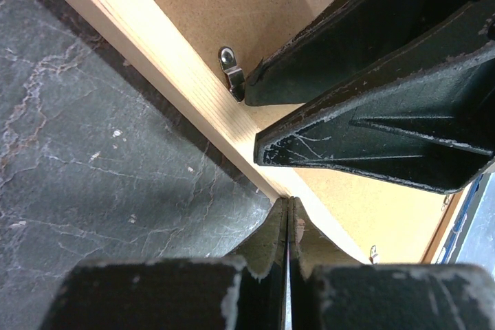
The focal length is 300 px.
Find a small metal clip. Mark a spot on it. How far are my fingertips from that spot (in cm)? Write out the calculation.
Where the fingertips would meet: at (287, 203), depth ≈ 14.9 cm
Small metal clip: at (232, 71), depth ≈ 12.2 cm
Ahead = object depth - fingertip depth = 12.2 - 14.9 = -2.7 cm
Right of the fingertips ≈ -2.2 cm
Down from the fingertips ≈ -5.7 cm
Total distance = √(ahead² + right² + down²) = √((-2.7)² + (-2.2)² + (-5.7)²) = 6.7 cm
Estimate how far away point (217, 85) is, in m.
0.108
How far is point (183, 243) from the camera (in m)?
0.135
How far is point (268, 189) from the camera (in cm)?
14.6
